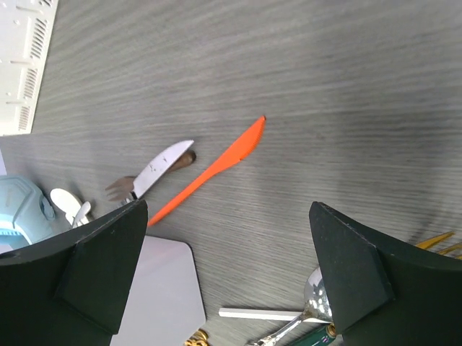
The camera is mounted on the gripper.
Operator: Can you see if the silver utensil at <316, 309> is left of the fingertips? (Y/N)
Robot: N.
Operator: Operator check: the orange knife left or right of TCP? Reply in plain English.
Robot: The orange knife? right.
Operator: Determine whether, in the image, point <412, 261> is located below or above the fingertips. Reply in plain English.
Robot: In the image, point <412, 261> is below the fingertips.
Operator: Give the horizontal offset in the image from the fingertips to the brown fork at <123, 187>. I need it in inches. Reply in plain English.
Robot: 4.9 inches to the left or so.
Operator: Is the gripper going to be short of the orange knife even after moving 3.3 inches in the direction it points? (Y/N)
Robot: N.
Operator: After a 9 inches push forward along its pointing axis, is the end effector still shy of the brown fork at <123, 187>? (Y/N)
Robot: N.
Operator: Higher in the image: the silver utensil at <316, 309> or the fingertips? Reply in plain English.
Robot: In the image, the fingertips appear higher than the silver utensil at <316, 309>.
